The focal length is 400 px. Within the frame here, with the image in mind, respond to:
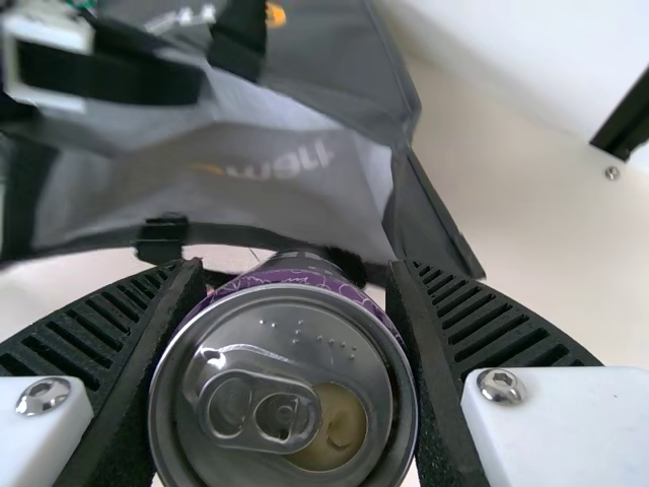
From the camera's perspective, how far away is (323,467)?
0.257 ft

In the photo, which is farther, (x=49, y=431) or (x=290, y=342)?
(x=290, y=342)

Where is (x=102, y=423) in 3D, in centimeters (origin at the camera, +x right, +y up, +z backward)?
(-3.6, -3.0, -6.4)

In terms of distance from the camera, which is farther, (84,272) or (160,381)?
(84,272)

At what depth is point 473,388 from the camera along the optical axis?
64 mm

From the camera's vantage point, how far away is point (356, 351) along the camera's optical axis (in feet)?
0.269

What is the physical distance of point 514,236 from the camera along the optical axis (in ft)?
1.322

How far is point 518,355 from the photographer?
2.96 inches

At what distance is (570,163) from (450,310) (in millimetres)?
414

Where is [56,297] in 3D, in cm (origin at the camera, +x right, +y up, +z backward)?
(-31.5, -6.5, -46.2)

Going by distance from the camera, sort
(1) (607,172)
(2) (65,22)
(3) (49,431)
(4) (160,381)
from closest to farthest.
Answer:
1. (3) (49,431)
2. (4) (160,381)
3. (2) (65,22)
4. (1) (607,172)

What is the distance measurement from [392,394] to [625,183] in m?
0.443

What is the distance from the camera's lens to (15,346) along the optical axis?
0.075m

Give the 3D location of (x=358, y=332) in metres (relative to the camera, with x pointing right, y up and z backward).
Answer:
(0.007, -0.019, -0.083)

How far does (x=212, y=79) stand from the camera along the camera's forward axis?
0.249 metres

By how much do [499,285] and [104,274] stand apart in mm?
434

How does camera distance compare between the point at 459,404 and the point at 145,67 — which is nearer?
the point at 459,404

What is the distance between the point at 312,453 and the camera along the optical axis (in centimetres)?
7.8

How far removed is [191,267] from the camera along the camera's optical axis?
0.109 meters

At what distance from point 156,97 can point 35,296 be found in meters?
0.368

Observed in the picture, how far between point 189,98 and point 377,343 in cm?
22.2

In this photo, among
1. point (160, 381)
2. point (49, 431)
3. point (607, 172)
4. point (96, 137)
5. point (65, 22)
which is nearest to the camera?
point (49, 431)

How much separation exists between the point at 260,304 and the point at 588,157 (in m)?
0.455
